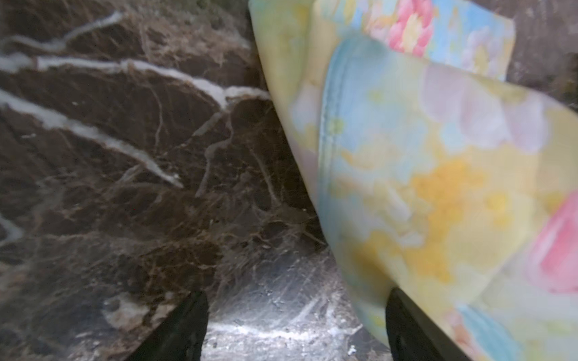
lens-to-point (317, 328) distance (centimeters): 13.9
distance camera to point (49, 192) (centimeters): 9.3
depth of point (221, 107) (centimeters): 12.0
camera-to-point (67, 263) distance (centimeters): 9.5
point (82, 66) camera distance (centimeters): 9.8
